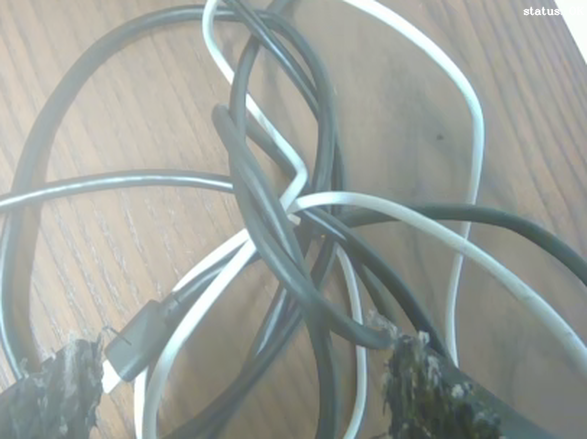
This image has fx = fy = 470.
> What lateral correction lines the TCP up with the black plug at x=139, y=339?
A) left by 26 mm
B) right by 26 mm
A)
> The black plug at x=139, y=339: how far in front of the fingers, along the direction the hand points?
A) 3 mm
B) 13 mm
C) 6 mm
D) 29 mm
D)
